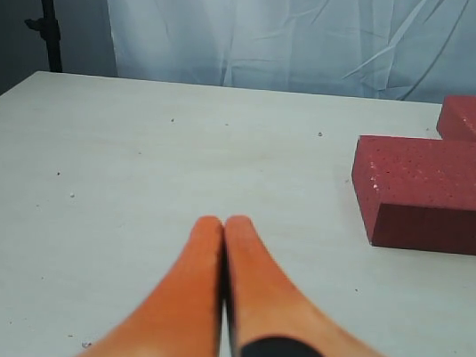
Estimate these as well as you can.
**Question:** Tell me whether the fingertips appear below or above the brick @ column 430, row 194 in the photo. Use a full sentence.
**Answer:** The fingertips appear below the brick @ column 430, row 194 in the photo.

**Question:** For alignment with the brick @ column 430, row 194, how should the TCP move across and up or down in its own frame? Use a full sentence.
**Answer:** The sideways and vertical offset from the gripper's axis to the brick @ column 430, row 194 is 18.0 centimeters right and 11.1 centimeters down.

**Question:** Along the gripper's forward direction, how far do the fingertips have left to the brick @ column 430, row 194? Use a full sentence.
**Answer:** In the gripper's forward direction, the gap from the tips to the brick @ column 430, row 194 measures 23.7 centimeters.

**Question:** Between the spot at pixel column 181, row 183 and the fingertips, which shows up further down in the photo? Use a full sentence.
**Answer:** In the photo, the fingertips appear further down.

